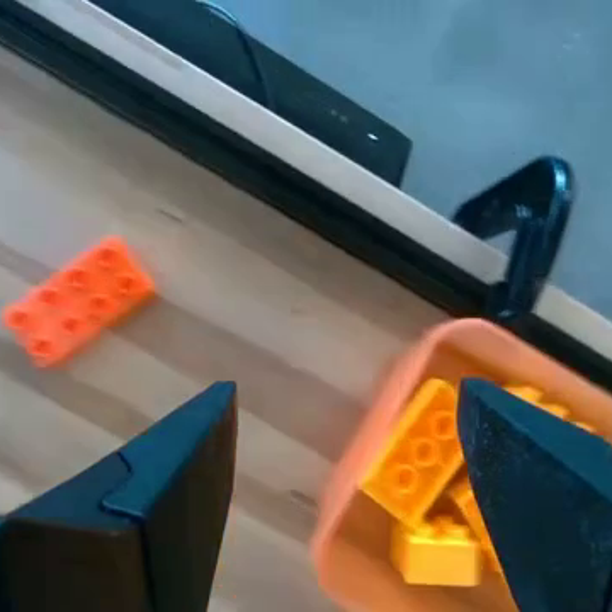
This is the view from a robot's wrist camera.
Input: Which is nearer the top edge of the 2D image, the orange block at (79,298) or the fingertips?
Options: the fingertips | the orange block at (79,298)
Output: the orange block at (79,298)
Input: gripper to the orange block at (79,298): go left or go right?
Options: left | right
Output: left
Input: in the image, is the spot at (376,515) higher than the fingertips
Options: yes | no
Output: no
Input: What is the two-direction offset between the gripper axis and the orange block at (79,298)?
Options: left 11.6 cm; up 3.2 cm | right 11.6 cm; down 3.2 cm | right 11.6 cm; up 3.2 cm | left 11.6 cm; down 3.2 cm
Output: left 11.6 cm; down 3.2 cm
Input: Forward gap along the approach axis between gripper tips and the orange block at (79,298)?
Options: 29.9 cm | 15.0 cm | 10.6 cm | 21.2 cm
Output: 15.0 cm
